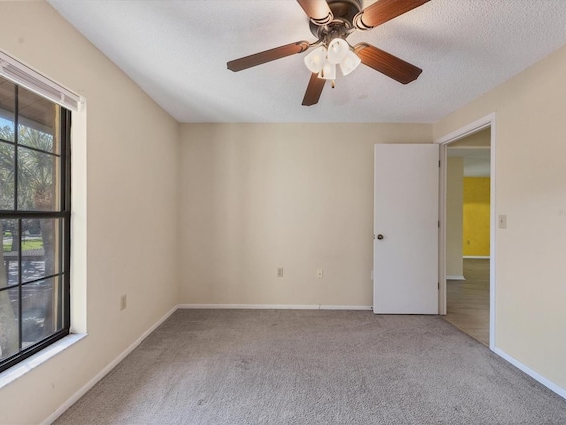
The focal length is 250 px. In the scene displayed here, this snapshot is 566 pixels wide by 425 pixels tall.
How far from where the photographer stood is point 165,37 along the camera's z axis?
1618mm

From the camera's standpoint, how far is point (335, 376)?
6.28 feet

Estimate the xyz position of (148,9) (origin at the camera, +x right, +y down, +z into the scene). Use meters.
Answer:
(-0.75, -1.13, 1.39)

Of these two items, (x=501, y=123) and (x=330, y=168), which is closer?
(x=501, y=123)

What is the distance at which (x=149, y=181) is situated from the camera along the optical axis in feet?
8.30

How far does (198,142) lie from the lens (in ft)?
10.7

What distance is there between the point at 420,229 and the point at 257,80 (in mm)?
2493

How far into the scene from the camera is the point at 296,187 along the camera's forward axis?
10.7 ft

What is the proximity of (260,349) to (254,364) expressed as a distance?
24 cm

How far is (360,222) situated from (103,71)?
297 centimetres

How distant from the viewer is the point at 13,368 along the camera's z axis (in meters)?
1.28

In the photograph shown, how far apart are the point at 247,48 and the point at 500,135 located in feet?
7.36

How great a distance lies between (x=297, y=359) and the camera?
6.97ft

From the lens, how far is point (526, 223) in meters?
2.02

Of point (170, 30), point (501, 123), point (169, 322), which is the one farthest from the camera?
point (169, 322)

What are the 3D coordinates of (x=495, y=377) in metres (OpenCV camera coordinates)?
(1.59, 1.24, 1.96)

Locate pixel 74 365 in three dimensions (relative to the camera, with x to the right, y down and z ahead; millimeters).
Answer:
(-1337, 978, 1583)

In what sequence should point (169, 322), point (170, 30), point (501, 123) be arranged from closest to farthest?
1. point (170, 30)
2. point (501, 123)
3. point (169, 322)

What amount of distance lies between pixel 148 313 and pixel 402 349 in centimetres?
244

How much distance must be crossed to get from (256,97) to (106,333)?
7.87ft

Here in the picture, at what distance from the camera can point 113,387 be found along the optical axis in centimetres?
173

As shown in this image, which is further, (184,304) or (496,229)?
(184,304)

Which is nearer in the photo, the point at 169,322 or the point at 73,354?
the point at 73,354
